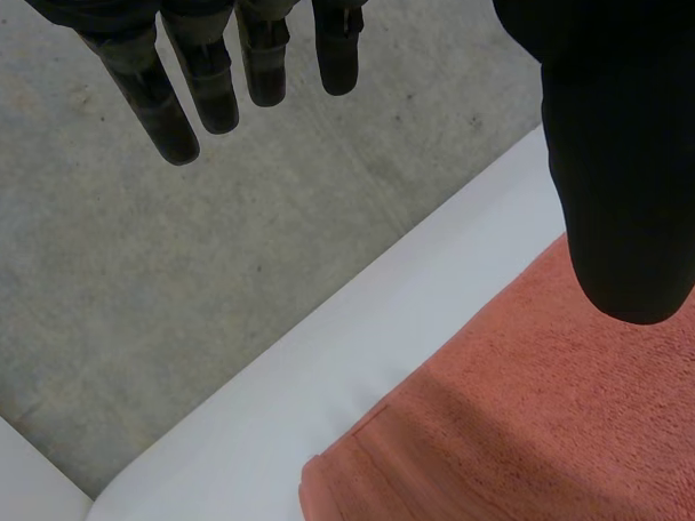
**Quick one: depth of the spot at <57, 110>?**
About 55.9 cm

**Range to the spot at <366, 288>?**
About 60.1 cm

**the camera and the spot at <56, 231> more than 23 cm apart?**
Yes

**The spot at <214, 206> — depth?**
About 61.9 cm

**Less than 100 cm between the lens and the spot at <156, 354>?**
Yes

